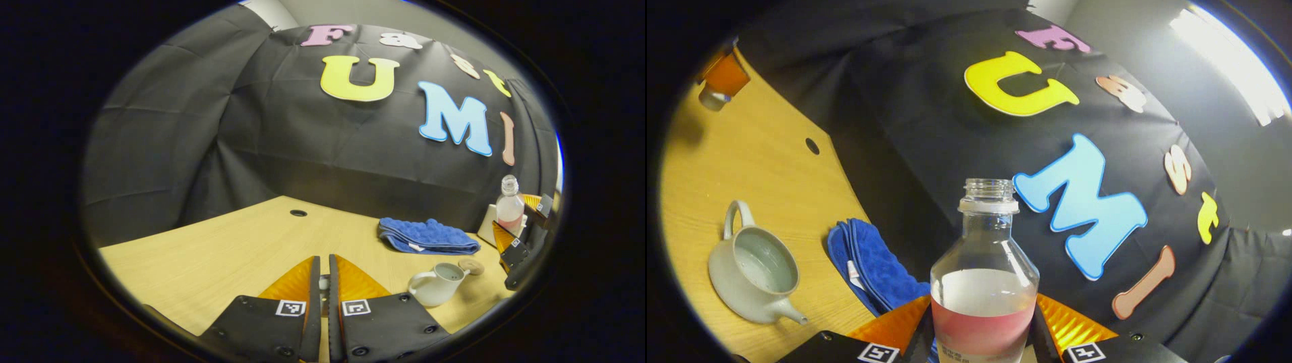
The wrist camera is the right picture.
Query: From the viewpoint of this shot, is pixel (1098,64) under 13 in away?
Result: Nope
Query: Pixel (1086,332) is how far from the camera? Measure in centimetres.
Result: Approximately 6.8 cm.
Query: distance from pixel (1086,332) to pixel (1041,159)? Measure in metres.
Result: Roughly 0.511 m.
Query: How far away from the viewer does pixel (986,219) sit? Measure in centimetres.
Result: 10.3 cm or so.
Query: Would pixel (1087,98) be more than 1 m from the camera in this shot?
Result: Nope
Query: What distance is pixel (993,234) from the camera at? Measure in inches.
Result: Roughly 4.0 in from the viewpoint.
